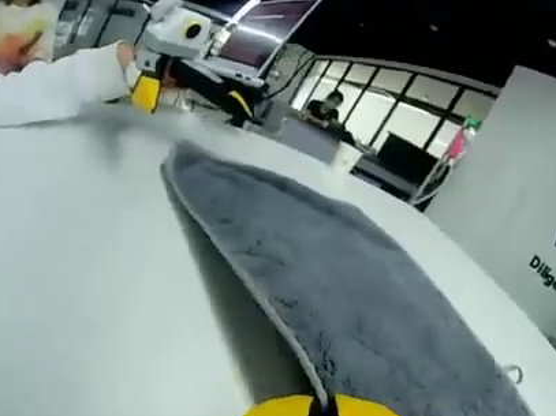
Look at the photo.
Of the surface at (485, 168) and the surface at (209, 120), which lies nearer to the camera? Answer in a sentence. Pretty sure it's the surface at (209, 120).
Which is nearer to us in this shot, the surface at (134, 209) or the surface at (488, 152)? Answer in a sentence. That's the surface at (134, 209).
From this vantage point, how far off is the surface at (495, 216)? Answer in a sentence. It's about 204 centimetres away.
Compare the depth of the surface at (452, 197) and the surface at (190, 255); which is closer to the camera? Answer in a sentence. The surface at (190, 255) is the nearer one.
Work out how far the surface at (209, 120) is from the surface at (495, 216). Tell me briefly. About 249 centimetres.
